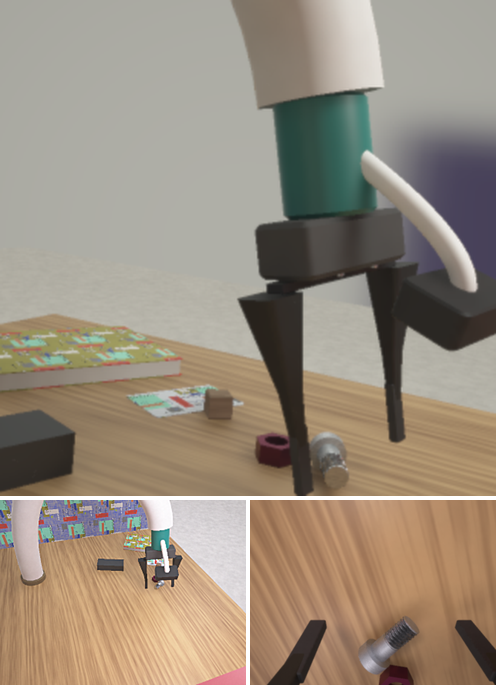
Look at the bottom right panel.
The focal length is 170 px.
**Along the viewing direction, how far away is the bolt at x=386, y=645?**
Somewhere near 4.6 inches.

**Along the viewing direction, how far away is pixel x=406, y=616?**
Somewhere near 4.7 inches.

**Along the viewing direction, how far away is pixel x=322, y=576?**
Somewhere near 5.1 inches.

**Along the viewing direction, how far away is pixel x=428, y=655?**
Somewhere near 5.3 inches.

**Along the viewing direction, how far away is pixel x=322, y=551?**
Somewhere near 4.9 inches.

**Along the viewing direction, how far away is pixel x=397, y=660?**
Somewhere near 5.6 inches.

